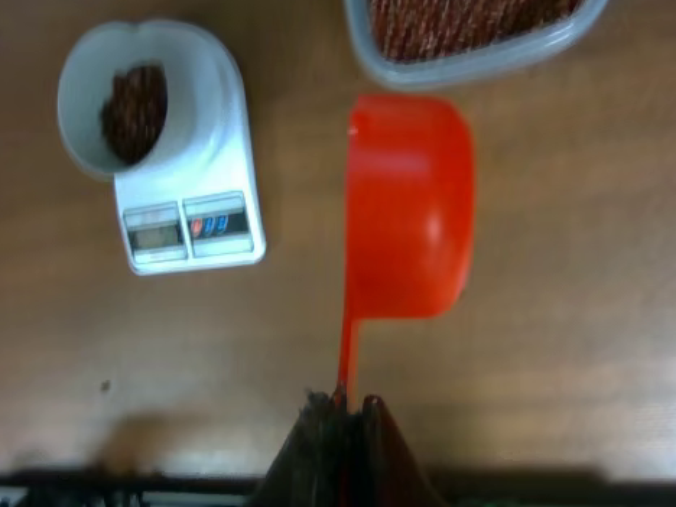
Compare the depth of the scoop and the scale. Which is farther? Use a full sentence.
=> Measured from the camera, the farther of the scoop and the scale is the scale.
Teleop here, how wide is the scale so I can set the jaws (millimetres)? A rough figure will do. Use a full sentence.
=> The scale is roughly 148 millimeters across.
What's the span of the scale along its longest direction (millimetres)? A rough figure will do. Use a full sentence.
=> Physically, the scale is about 230 millimeters in length.
